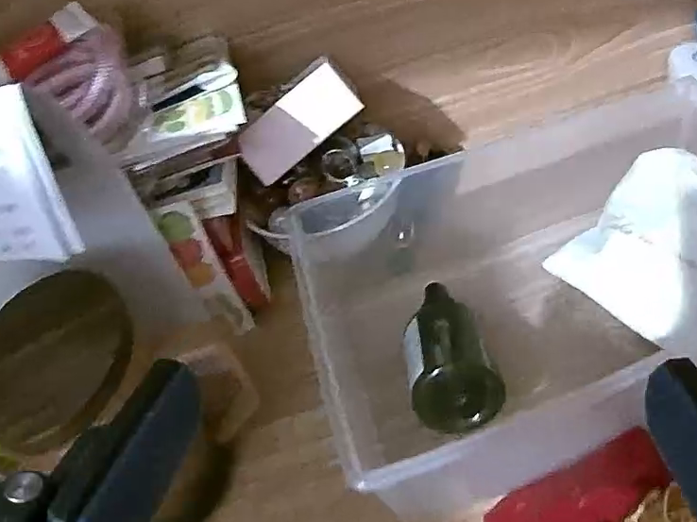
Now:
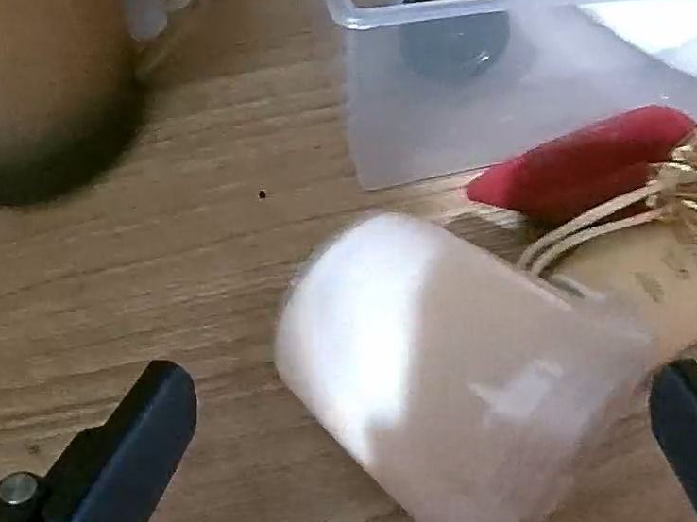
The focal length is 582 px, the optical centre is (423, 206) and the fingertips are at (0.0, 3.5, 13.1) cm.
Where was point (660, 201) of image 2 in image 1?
out of view
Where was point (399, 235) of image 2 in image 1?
out of view
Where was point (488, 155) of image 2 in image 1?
[505, 481]
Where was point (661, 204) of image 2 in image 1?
out of view
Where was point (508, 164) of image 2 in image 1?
[514, 501]
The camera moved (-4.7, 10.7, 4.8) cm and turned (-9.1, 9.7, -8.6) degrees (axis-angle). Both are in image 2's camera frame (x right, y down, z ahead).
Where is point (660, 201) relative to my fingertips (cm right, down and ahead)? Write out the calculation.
In image 1: out of view, so can't triangulate
Depth ≈ 15.2 cm
Right of the camera ≈ 6.6 cm
Down from the camera ≈ -0.1 cm
From the fingertips = (right, down, depth) - fingertips = (6.6, -0.1, 15.2) - (0.0, 3.5, 13.1) = (6.6, -3.6, 2.1) cm
If I closed now, would that point be between the fingertips? no
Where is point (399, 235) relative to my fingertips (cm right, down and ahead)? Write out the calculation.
In image 1: out of view, so can't triangulate
Depth ≈ 12.5 cm
Right of the camera = (x - centre x) × depth / focal length = (399 - 423) × 12.5 / 582 = -0.5 cm
Down from the camera = (y - centre y) × depth / focal length = (235 - 206) × 12.5 / 582 = 0.6 cm
From the fingertips = (right, down, depth) - fingertips = (-0.5, 0.6, 12.5) - (0.0, 3.5, 13.1) = (-0.5, -2.9, -0.6) cm
If I closed now, would that point be between the fingertips? no
